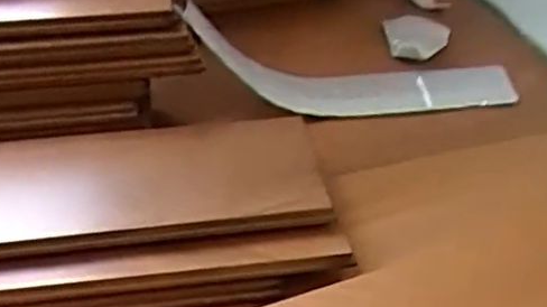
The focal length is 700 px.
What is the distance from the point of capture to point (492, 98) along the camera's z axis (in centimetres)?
73.0

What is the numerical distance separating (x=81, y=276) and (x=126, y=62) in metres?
0.203

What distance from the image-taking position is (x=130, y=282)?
538mm

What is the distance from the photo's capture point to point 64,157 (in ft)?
1.972

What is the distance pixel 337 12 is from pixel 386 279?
45.5 cm

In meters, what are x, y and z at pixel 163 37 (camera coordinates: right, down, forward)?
(-0.097, -0.102, 0.621)

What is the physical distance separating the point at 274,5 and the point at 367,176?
0.312m

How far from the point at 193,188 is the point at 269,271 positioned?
9.0 centimetres

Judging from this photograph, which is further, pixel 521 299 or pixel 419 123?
pixel 419 123

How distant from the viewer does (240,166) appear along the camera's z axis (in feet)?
1.881

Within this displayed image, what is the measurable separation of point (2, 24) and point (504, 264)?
46.9 cm

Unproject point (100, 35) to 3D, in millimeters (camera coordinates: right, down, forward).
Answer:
(-154, -105, 627)

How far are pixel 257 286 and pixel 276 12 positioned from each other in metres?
0.430

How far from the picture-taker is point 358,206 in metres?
0.628

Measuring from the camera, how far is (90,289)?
533 mm

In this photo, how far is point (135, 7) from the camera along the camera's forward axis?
0.628m

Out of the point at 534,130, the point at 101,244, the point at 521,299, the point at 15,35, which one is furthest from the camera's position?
the point at 534,130

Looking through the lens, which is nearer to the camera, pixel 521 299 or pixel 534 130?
pixel 521 299

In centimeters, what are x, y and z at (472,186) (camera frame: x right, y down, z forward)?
(17.6, 2.9, 61.8)

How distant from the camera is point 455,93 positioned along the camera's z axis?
2.414 ft

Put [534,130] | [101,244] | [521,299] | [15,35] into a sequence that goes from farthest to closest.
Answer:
1. [534,130]
2. [15,35]
3. [101,244]
4. [521,299]

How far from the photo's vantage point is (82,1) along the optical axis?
2.046ft

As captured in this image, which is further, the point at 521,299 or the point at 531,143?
the point at 531,143
